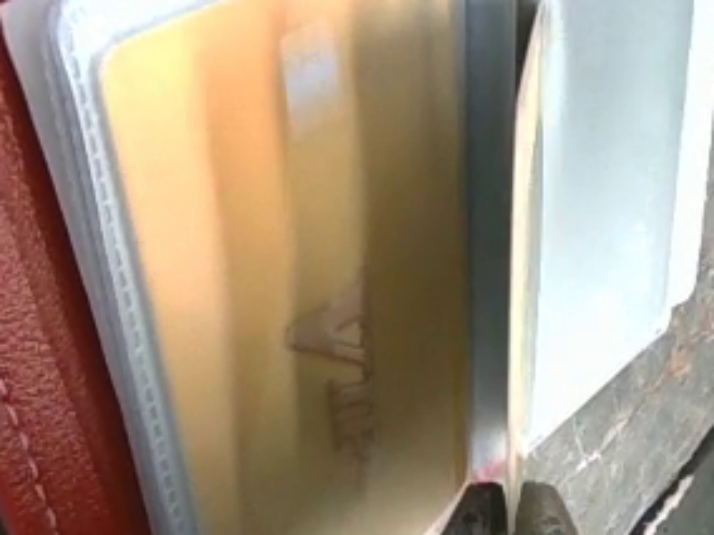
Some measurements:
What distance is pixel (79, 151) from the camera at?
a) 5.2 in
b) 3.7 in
b
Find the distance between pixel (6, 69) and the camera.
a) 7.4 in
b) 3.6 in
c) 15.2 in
b
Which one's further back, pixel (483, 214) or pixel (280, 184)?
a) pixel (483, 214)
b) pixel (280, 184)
a
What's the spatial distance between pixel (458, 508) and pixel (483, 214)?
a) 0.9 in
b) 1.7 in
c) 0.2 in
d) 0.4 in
b
